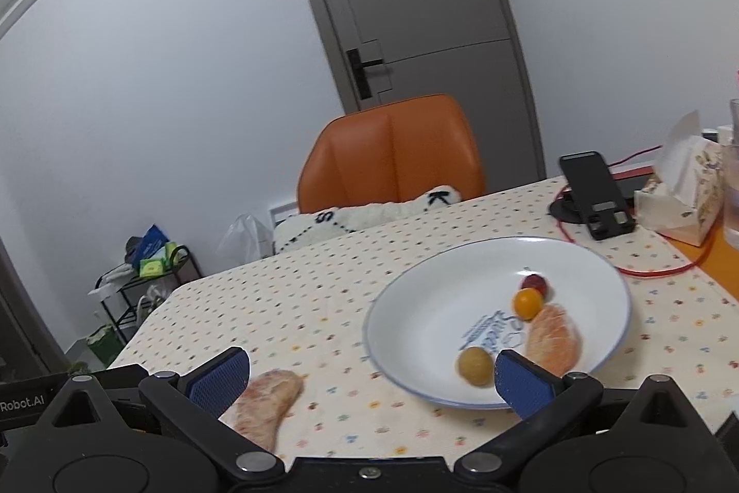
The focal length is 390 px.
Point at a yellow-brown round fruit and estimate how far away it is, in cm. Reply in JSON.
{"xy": [475, 366], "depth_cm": 24.1}
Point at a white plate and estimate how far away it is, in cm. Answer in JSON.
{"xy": [441, 301], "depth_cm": 34.7}
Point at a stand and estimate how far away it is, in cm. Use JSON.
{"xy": [596, 195], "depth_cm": 38.7}
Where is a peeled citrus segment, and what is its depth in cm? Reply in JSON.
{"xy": [555, 343], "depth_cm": 23.3}
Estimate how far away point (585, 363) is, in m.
0.21
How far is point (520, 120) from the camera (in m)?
1.67
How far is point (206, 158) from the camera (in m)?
1.73
